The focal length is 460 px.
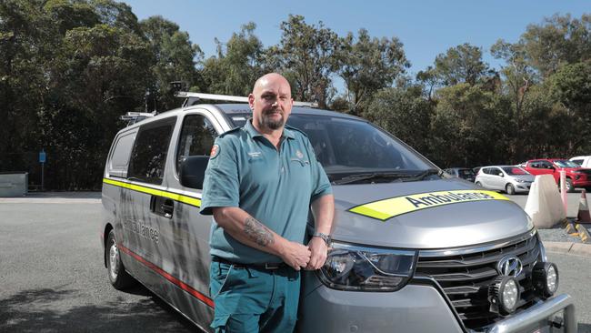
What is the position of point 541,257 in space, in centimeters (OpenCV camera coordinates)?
(145, 54, 271)

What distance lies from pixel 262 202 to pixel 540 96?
42.9m

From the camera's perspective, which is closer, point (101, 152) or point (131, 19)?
point (101, 152)

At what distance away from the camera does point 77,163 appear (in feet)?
86.7

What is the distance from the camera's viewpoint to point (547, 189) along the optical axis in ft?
29.8

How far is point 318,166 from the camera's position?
94.8 inches

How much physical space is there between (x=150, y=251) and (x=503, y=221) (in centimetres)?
279

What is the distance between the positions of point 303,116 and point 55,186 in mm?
26623

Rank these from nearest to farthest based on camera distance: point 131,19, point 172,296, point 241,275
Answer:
point 241,275 < point 172,296 < point 131,19

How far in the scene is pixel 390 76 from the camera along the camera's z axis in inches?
1577

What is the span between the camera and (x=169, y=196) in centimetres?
344

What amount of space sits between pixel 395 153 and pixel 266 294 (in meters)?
1.83

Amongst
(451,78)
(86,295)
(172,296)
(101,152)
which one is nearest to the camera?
(172,296)

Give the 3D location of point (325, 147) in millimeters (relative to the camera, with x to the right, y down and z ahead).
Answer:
(214, -135, 3330)

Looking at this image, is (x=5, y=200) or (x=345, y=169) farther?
(x=5, y=200)

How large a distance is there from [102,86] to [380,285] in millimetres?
26706

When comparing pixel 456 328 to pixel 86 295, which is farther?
pixel 86 295

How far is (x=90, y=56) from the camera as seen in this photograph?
25.0 m

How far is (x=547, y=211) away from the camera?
9.12 m

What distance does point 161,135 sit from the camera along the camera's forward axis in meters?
4.11

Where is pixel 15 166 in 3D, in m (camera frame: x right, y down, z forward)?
(-15.08, 0.02, 24.72)

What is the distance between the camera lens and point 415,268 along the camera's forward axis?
83.3 inches

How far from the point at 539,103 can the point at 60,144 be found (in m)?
36.2
